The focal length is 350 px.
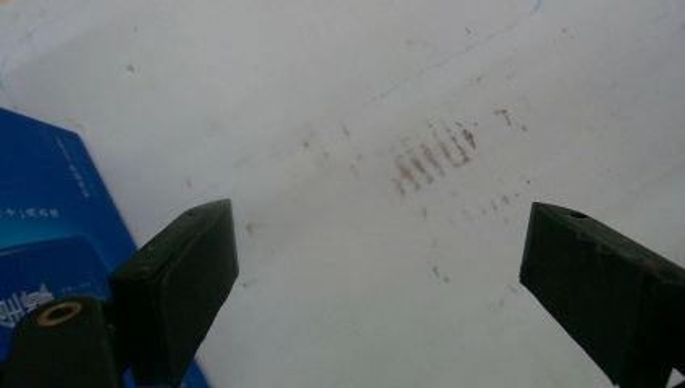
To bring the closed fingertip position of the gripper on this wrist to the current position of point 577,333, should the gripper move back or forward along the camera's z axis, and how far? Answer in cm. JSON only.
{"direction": "back", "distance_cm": 3.7}

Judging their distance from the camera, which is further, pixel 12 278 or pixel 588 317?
pixel 12 278

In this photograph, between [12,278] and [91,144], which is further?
[91,144]

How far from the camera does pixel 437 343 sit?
0.26 m

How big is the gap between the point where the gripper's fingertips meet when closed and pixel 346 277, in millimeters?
161

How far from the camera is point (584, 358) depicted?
0.26 meters

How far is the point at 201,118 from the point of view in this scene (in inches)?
10.61

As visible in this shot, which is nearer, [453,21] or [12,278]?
[12,278]

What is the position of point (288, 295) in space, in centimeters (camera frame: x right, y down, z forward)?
(-4.1, 7.5, 26.4)

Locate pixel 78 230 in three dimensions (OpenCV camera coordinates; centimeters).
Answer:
(-16.2, 2.2, 21.4)

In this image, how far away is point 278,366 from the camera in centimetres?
26.1

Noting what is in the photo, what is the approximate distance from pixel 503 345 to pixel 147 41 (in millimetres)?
360

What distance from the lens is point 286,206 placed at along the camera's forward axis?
10.49 inches

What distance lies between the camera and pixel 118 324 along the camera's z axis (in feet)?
0.21

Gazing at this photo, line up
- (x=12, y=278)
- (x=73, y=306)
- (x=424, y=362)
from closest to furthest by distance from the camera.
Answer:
1. (x=73, y=306)
2. (x=12, y=278)
3. (x=424, y=362)

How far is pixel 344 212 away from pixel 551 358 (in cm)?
19.1

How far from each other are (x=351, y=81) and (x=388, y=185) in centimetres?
8.5

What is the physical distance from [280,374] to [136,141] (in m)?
0.21

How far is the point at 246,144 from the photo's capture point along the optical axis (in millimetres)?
268

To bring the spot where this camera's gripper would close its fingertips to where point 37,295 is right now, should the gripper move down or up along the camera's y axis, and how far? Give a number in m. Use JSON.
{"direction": "down", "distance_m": 0.041}

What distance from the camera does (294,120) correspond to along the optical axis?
27.0cm

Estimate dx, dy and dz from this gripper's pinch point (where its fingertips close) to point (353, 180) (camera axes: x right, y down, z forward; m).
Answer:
(-0.002, -0.018, 0.154)

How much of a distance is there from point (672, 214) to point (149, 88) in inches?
16.41

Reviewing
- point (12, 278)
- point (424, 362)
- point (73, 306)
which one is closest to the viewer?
point (73, 306)

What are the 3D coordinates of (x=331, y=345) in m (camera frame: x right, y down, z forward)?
(-0.008, 0.113, 0.262)

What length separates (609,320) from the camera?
67 millimetres

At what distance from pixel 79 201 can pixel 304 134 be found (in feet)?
0.52
